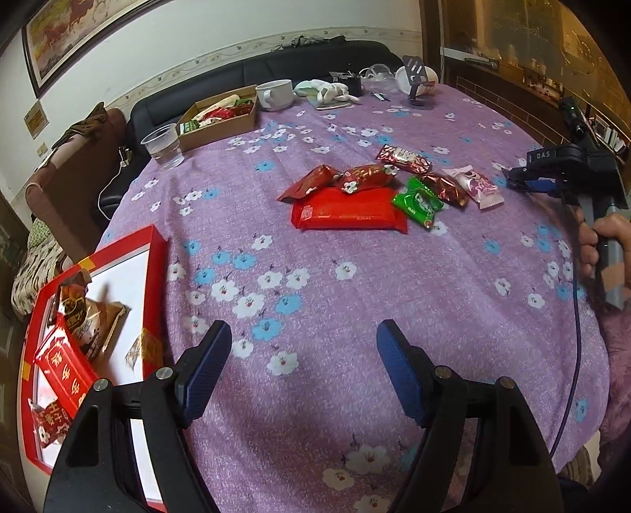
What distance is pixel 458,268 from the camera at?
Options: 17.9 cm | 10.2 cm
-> 17.9 cm
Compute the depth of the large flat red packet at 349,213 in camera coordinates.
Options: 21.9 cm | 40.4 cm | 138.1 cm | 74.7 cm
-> 21.9 cm
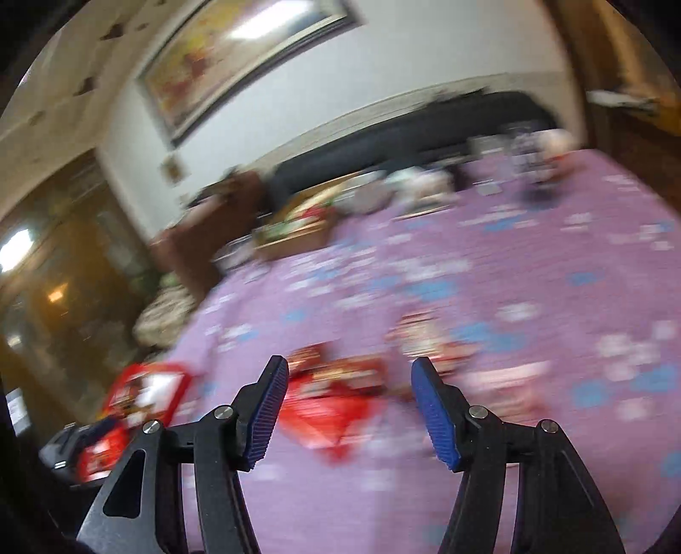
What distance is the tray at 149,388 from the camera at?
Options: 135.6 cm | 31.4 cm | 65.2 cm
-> 31.4 cm
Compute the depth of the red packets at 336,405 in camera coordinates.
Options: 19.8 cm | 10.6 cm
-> 19.8 cm
